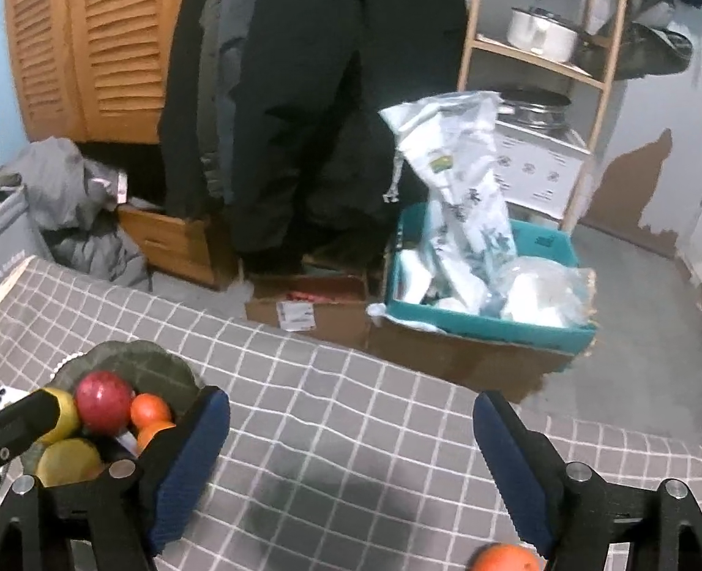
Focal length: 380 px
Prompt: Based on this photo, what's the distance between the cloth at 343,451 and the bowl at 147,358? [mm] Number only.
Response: 266

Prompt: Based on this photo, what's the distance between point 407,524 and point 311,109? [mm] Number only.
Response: 542

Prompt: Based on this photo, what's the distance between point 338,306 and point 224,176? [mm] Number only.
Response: 351

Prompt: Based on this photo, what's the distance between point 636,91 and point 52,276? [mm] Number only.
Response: 1876

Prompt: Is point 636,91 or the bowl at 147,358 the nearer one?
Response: bowl at 147,358

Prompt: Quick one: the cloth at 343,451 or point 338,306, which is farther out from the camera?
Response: point 338,306

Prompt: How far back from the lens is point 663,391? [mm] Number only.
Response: 839

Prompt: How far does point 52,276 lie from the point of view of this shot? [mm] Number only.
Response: 482

